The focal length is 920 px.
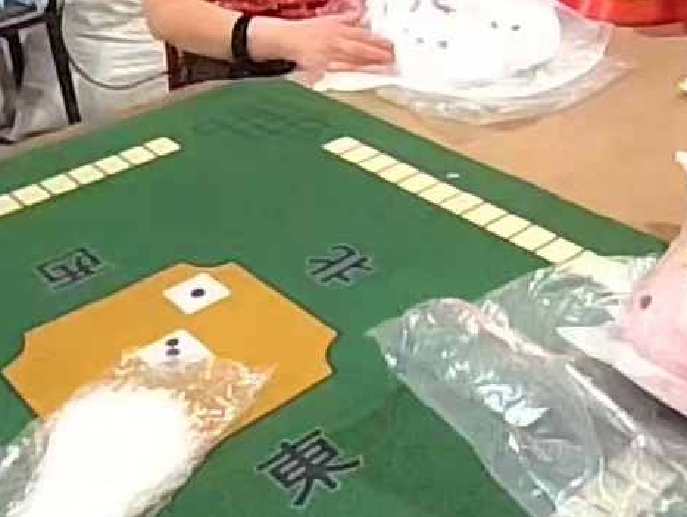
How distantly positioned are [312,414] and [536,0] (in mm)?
812

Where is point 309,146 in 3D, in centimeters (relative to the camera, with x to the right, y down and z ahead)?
(-3.7, -12.8, 104.0)

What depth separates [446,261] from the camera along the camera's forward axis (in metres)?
0.825

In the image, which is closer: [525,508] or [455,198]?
[525,508]

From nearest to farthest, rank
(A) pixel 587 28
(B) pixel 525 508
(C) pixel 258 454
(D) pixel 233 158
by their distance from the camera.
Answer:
(B) pixel 525 508 < (C) pixel 258 454 < (D) pixel 233 158 < (A) pixel 587 28

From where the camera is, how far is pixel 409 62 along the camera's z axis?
1.198 meters

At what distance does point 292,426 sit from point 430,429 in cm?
9.9

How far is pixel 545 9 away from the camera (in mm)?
1252

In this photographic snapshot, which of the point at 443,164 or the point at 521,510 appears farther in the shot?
the point at 443,164

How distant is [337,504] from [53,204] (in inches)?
20.03

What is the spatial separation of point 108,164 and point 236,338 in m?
0.371

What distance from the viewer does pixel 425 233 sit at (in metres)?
0.873

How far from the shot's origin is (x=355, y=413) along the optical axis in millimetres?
673

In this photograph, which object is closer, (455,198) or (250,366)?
(250,366)

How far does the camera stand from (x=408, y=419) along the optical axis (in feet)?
2.154

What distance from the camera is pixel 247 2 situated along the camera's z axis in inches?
57.31

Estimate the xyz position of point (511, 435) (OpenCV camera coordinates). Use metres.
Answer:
(0.106, 0.109, 0.578)

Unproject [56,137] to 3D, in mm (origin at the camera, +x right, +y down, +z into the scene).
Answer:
(-347, -149, 1143)

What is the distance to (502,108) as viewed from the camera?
42.37 inches

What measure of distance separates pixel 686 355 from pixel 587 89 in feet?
2.077

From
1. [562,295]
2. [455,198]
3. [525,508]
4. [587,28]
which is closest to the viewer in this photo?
[525,508]

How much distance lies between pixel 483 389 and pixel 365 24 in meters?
0.792

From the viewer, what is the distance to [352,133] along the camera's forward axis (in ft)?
3.483
